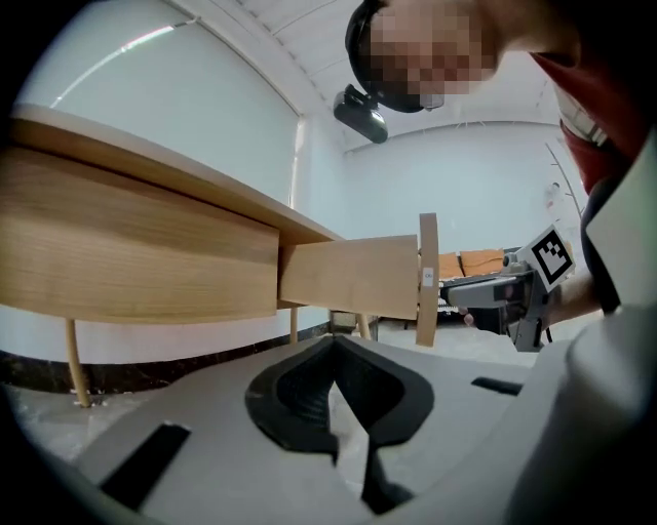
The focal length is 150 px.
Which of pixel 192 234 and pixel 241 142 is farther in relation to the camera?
pixel 241 142

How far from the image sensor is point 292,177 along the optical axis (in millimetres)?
1402

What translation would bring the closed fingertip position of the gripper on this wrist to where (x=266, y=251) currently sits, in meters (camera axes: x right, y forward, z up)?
(-0.093, 0.078, 0.065)

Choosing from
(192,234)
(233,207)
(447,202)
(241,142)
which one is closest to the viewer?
(192,234)

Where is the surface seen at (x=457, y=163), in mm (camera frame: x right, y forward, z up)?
(1802, 1654, 1410)

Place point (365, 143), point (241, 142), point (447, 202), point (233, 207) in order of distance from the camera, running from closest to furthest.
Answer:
point (233, 207) → point (241, 142) → point (447, 202) → point (365, 143)

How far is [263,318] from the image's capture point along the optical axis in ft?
2.37

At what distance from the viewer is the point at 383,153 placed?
218.7 cm

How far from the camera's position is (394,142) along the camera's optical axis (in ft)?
6.97

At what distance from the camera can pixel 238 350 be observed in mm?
566

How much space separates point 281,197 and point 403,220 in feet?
5.07

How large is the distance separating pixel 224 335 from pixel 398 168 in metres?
2.71

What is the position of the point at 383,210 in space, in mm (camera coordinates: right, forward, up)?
(711, 2063, 703)

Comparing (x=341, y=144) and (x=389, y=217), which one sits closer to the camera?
(x=389, y=217)

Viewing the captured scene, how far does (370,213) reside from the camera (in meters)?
2.15

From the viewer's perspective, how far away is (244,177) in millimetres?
913

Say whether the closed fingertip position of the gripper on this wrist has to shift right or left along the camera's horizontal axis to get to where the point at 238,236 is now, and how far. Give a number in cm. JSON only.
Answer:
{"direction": "left", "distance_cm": 11.4}

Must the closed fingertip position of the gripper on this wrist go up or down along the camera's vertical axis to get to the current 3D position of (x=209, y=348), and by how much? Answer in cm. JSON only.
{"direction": "down", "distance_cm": 29.1}

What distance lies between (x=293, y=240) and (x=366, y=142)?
9.563ft

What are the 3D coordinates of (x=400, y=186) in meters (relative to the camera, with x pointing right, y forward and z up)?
(0.979, 1.997, 1.075)

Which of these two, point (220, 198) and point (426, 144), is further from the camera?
point (426, 144)

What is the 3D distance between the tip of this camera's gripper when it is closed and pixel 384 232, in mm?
2075

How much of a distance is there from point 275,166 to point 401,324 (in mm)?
1829

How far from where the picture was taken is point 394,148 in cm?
211.5

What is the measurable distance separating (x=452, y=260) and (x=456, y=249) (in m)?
0.28

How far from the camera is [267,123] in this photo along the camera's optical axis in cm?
110.1

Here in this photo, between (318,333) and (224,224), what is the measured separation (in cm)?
115.0
